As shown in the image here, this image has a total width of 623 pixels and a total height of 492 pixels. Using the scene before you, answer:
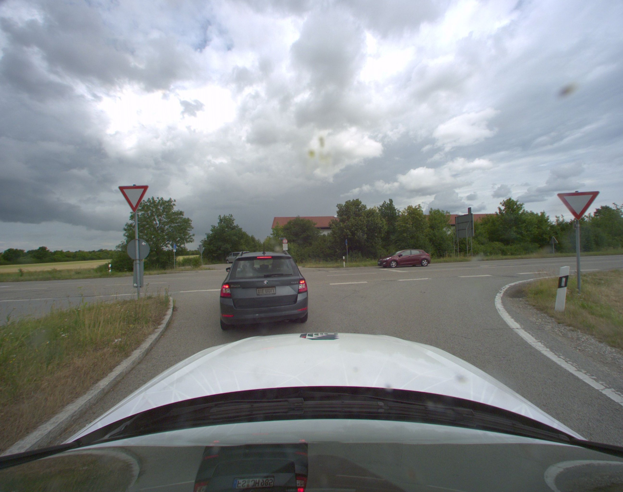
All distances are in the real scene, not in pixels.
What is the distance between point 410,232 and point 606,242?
29464mm

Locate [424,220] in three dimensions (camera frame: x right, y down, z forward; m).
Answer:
(14.64, -3.25, 31.46)

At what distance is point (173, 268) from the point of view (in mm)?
27277

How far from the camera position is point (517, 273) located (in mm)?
10866

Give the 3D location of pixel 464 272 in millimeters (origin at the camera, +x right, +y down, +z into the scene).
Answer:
(7735, 1452, 12170)

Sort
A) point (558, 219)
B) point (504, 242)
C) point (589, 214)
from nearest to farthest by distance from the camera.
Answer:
point (504, 242) → point (558, 219) → point (589, 214)

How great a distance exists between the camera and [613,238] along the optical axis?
36.2 metres

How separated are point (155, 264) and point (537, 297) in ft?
107

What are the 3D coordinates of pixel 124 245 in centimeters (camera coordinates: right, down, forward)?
(-2267, 7, 2759)

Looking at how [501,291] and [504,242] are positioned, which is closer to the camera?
[501,291]

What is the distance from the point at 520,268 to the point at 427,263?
20.1ft

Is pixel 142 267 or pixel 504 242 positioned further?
pixel 504 242

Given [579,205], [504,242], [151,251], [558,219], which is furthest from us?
[558,219]

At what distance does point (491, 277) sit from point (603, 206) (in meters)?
57.1

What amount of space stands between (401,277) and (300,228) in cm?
2634

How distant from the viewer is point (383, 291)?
778 centimetres

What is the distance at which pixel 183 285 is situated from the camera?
11038 millimetres

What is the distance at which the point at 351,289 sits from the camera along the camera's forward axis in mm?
8347

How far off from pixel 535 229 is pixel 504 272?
1209 inches

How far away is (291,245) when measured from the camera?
32.6 m

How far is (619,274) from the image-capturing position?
31.0 ft

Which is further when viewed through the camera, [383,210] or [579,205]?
[383,210]

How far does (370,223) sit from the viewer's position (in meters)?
29.6
